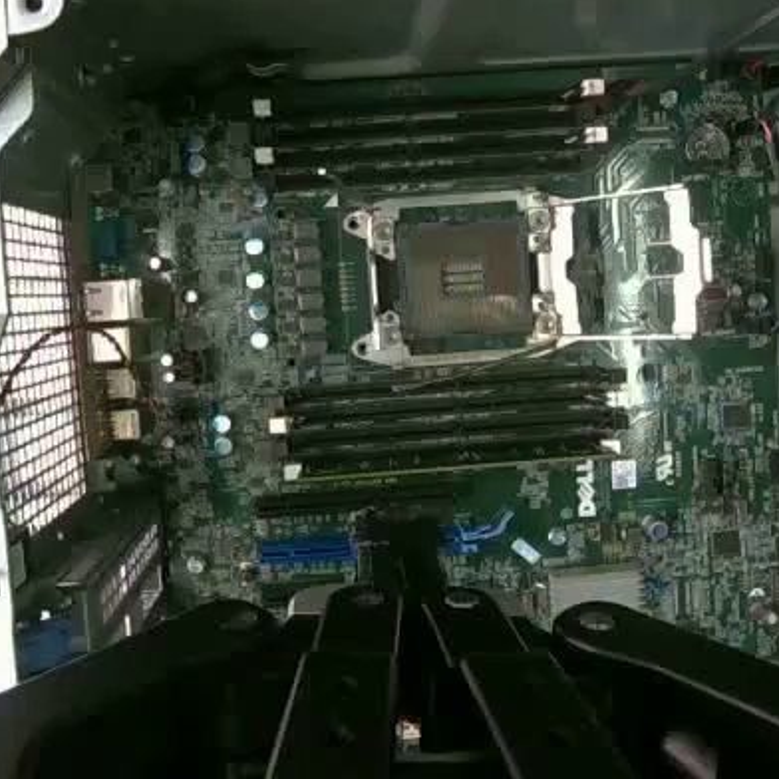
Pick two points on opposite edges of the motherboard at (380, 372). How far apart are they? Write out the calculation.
Actual size ≈ 30.3 cm
Opposite edges: (96, 383), (775, 358)
Size in pixels = √((775 - 96)² + (383 - 358)²) = 679 px
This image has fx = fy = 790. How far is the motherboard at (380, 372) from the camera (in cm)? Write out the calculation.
Depth = focal length × actual size / size in pixels = 790 × 30.3 / 679 = 35.3 cm
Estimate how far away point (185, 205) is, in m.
0.348
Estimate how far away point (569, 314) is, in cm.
34.3
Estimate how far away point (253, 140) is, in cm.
34.5
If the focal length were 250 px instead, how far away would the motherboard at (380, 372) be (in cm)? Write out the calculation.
Depth = focal length × actual size / size in pixels = 250 × 30.3 / 679 = 11.2 cm
